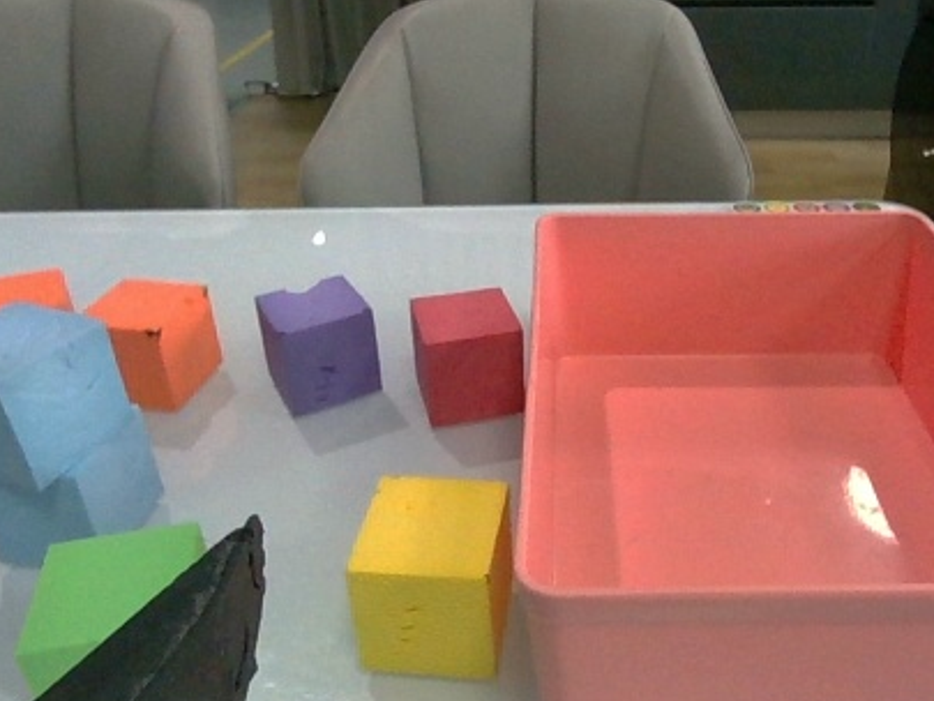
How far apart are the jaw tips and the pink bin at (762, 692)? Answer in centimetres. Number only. 27
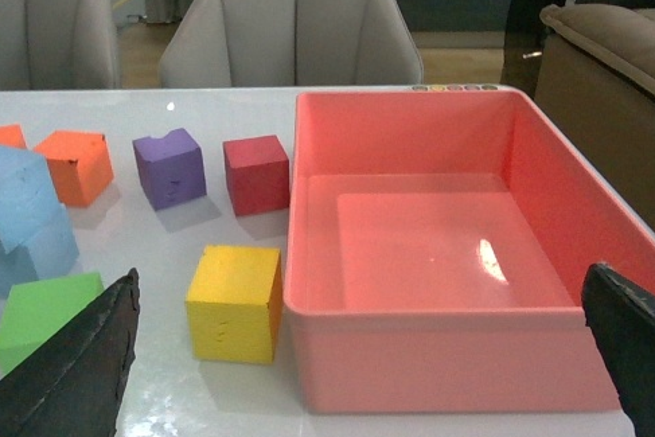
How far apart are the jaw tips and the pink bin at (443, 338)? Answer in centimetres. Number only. 24
